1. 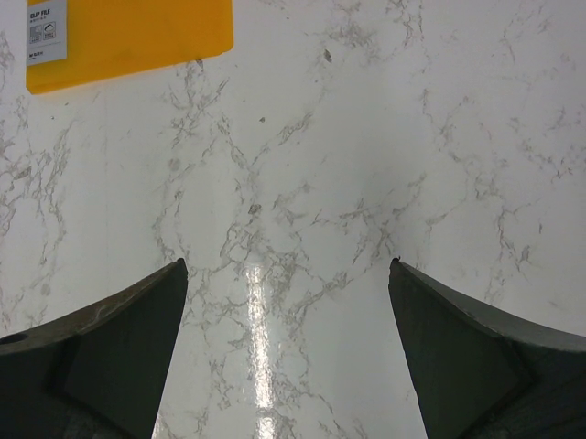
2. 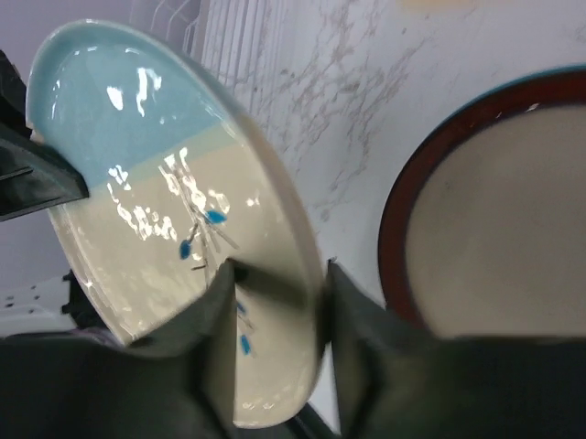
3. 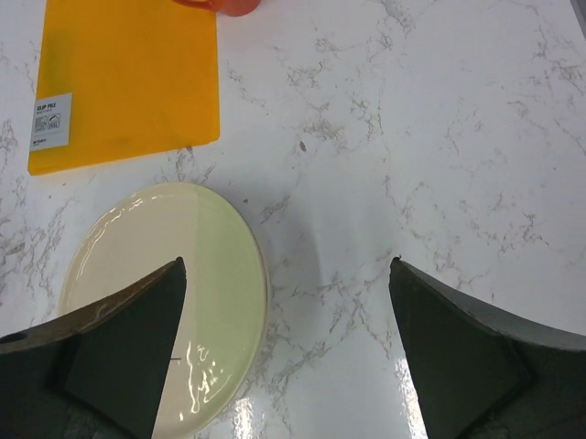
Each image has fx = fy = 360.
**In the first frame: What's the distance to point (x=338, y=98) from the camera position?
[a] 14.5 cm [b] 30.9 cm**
b

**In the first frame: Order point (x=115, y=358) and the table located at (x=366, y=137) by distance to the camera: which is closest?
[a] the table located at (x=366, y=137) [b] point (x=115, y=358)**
b

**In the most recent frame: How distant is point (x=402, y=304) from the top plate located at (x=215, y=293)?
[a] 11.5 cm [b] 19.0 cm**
b

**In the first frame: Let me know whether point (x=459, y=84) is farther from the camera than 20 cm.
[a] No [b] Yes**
b

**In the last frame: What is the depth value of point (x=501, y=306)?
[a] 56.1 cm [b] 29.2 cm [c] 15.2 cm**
b

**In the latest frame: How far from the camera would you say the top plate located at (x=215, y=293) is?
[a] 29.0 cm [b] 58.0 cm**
a

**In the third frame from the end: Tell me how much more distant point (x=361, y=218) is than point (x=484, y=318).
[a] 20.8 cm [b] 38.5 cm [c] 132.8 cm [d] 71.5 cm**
a

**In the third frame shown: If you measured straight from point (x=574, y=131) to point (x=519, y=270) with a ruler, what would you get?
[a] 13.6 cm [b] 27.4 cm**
a

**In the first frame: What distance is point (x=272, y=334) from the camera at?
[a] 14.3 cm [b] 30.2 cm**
b

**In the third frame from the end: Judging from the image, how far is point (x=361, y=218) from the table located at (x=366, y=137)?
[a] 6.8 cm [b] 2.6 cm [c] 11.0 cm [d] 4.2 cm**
a

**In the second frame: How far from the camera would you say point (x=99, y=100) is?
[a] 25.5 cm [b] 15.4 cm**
b

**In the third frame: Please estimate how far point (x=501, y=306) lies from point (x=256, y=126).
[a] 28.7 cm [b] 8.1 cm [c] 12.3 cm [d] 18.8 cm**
a

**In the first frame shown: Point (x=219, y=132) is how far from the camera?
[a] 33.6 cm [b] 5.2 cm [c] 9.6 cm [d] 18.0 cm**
a

